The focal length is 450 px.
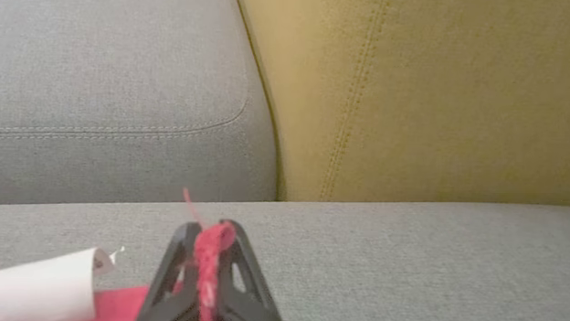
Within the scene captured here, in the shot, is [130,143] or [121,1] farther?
[121,1]

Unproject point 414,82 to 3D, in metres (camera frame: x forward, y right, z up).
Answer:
(0.342, 0.088, 0.054)

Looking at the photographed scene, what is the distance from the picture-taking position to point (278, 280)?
0.752 ft

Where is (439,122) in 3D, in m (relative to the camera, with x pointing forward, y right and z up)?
(0.361, 0.112, 0.027)

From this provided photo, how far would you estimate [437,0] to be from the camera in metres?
0.308

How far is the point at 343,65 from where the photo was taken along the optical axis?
0.356 m

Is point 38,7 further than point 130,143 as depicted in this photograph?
Yes

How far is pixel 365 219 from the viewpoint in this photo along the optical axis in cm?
29.7

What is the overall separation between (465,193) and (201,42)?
30.4 centimetres

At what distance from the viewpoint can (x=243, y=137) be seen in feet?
1.428

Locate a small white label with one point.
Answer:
(34, 290)

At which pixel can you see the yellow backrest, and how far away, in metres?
(485, 17), 0.316 metres

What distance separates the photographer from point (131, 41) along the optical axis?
1.506 ft

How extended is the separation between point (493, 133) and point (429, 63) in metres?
0.086

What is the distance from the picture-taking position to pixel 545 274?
272 mm

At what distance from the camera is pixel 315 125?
1.327ft

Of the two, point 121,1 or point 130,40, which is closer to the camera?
point 130,40

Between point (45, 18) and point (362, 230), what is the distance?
40.6 centimetres

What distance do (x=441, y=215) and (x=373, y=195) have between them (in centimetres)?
9.3
